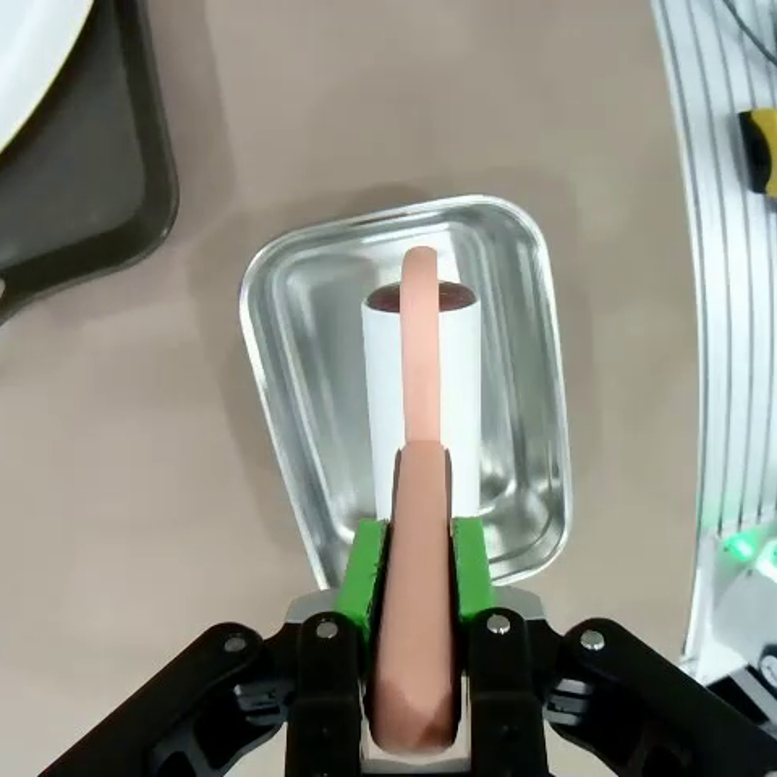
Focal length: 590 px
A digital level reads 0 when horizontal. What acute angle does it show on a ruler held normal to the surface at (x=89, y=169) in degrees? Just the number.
87
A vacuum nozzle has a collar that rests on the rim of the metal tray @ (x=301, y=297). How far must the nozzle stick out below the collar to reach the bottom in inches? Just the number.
2.2
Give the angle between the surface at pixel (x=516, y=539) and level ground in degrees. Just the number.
83
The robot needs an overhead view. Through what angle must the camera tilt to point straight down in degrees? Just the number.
19
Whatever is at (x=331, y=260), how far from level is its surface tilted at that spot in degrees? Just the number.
6
